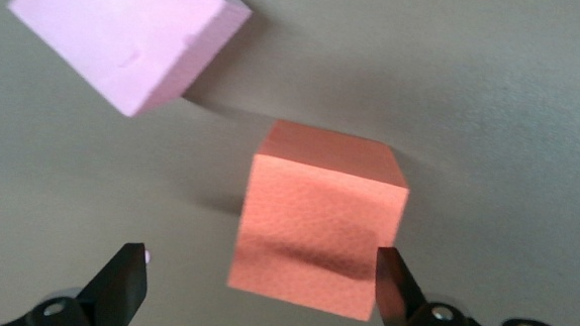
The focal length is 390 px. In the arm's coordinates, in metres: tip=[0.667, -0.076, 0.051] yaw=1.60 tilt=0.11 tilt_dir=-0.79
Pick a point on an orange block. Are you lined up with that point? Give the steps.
Orange block: pixel (318, 220)
Where the gripper would land: (261, 266)
Gap right in the image ~ 0.025 m
Gap up in the image ~ 0.024 m
Image right, in the arm's axes = (cos(yaw), sin(yaw)) = (cos(1.60), sin(1.60)) = (-0.029, 1.000)
Image up, in the arm's axes = (-sin(yaw), cos(yaw)) = (-1.000, -0.029)
Move = gap right * image right + gap up * image up = 0.025 * (-0.029, 1.000) + 0.024 * (-1.000, -0.029) = (-0.025, 0.024) m
Target = tip + move = (0.667, -0.076) + (-0.025, 0.024) = (0.642, -0.052) m
Distance to move = sqrt((-0.025)**2 + 0.024**2) = 0.035 m
Lined up (within 0.02 m)? 0.035 >= 0.02, so no
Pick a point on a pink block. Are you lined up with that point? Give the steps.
Pink block: pixel (122, 8)
Where the gripper would land: (261, 266)
Gap right in the image ~ -0.047 m
Gap up in the image ~ 0.105 m
Image right, in the arm's axes = (cos(yaw), sin(yaw)) = (cos(1.60), sin(1.60)) = (-0.029, 1.000)
Image up, in the arm's axes = (-sin(yaw), cos(yaw)) = (-1.000, -0.029)
Move = gap right * image right + gap up * image up = -0.047 * (-0.029, 1.000) + 0.105 * (-1.000, -0.029) = (-0.104, -0.050) m
Target = tip + move = (0.667, -0.076) + (-0.104, -0.050) = (0.563, -0.126) m
Distance to move = sqrt((-0.104)**2 + (-0.050)**2) = 0.115 m
Lined up (within 0.02 m)? 0.115 >= 0.02, so no
